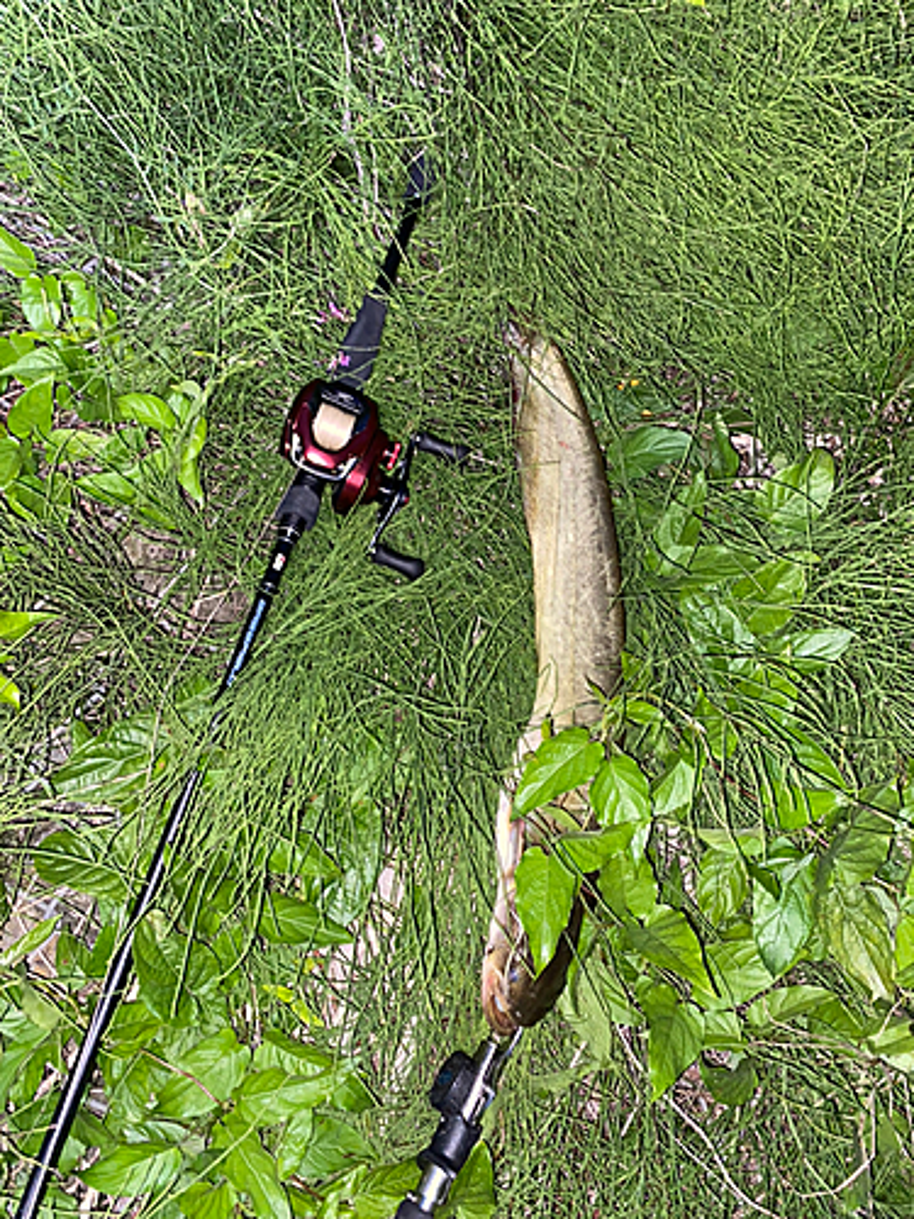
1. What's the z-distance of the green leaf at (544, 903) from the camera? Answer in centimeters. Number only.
53.8
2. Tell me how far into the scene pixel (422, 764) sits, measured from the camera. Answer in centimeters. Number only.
67.6
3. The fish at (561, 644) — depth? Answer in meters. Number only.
0.630
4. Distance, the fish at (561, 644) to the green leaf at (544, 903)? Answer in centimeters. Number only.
16.8
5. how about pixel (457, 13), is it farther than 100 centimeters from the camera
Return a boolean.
False
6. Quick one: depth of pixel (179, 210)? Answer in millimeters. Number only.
683
